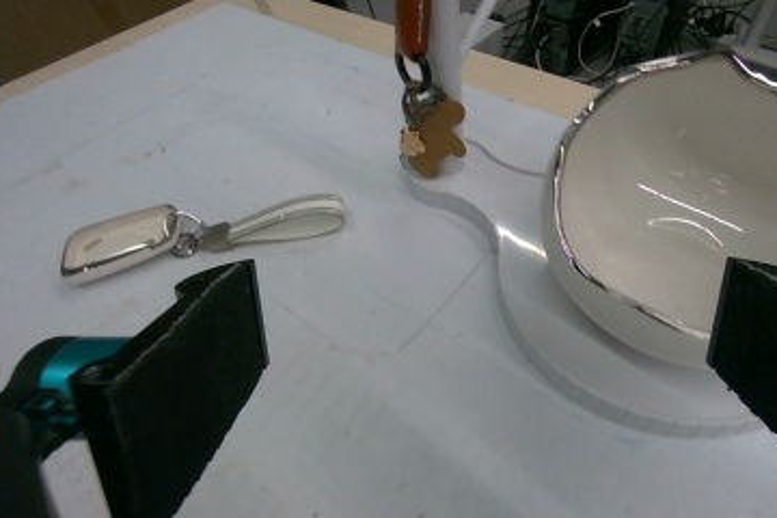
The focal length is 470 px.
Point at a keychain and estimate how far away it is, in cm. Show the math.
Position in the image: (126, 240)
Opposite edges: (64, 255), (339, 200)
Apparent size = sqrt((339 - 64)^2 + (255 - 200)^2) = 280 px
Physical size: about 16.8 cm
Depth = focal length * physical size / apparent size = 470 * 16.8 / 280 = 28.2 cm
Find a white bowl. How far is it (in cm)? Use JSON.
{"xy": [726, 158], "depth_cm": 21.8}
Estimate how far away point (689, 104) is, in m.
0.21
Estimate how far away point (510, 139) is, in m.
0.35
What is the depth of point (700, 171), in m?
0.23
